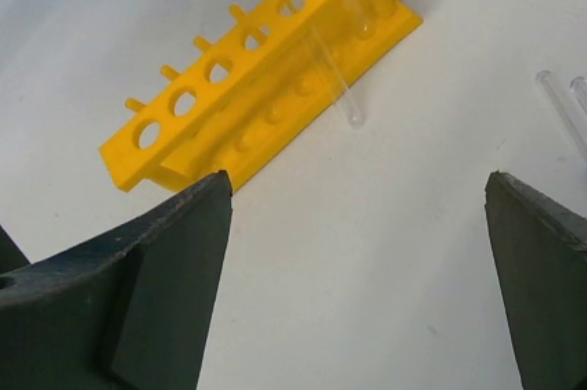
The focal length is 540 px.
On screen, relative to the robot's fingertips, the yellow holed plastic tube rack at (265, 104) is higher.
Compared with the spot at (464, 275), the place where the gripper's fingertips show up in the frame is higher.
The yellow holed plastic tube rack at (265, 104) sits 27.9 centimeters from the gripper's fingertips.
